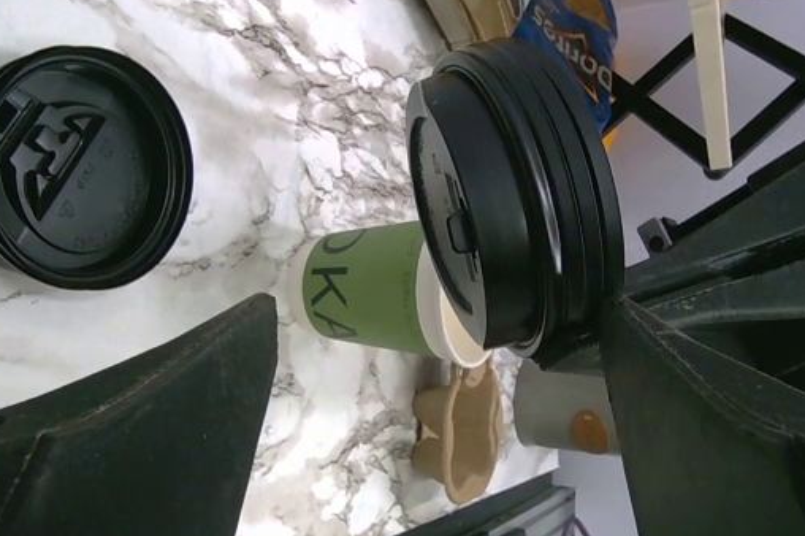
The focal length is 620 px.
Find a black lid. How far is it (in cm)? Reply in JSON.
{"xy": [73, 149], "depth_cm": 23.7}
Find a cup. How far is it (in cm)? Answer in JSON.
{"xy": [366, 287], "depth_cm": 33.7}
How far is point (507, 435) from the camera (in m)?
0.68
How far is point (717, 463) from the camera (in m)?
0.08
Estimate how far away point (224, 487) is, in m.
0.12
